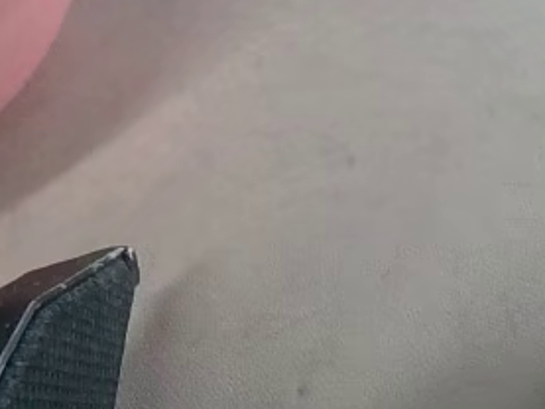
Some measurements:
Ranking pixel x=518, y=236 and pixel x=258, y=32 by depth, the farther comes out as pixel x=258, y=32.
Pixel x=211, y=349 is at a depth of 4.3 inches.
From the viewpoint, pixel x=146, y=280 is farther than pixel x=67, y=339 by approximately 1.7 inches.
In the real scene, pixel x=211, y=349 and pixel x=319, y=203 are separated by 1.2 inches, point to point.
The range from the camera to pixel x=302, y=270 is 4.6 inches.
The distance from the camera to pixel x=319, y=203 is 4.9 inches.
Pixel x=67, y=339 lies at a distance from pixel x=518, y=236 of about 2.7 inches.
